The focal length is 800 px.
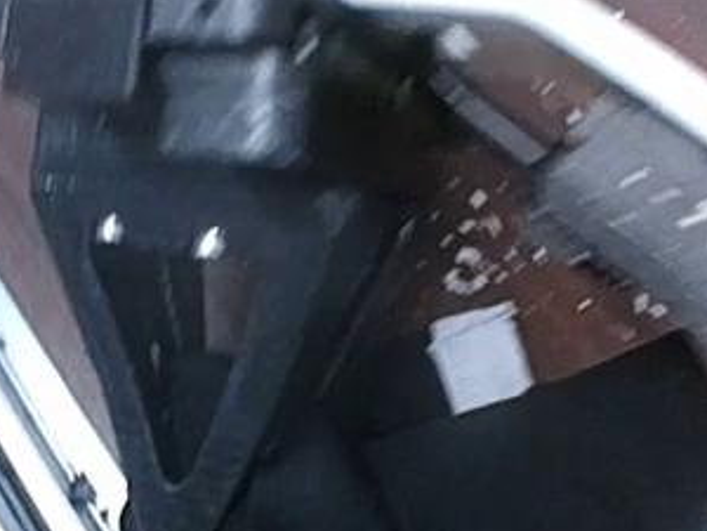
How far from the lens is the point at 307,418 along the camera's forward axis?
150 millimetres

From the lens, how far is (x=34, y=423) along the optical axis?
196 millimetres

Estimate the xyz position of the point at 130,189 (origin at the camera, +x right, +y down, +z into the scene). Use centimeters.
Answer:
(-3.8, -1.4, 13.5)

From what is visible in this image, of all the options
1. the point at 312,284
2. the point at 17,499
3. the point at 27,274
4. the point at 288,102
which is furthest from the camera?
the point at 27,274

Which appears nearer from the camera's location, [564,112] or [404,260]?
[404,260]

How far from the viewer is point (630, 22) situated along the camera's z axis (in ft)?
0.789

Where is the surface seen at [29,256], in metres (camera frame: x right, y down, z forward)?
(-0.092, -0.004, 0.215)

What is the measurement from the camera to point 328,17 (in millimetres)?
109

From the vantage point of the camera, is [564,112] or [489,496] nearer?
[489,496]

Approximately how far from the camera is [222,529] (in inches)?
5.73

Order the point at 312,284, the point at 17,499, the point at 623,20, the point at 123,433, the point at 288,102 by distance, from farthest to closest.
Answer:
the point at 623,20 → the point at 17,499 → the point at 123,433 → the point at 312,284 → the point at 288,102

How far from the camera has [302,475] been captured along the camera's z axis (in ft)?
0.483

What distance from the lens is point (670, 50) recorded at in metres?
0.235

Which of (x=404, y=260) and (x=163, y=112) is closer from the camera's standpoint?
(x=163, y=112)

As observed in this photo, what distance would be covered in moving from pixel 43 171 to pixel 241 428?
61 mm

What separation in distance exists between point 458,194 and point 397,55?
0.085 metres

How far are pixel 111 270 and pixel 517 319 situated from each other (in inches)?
4.02

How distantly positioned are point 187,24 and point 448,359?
115 millimetres

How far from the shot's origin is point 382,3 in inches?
4.57

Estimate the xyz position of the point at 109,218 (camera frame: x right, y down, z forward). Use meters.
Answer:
(-0.043, -0.009, 0.138)

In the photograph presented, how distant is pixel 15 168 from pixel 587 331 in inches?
6.76

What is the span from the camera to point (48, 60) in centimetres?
10.9
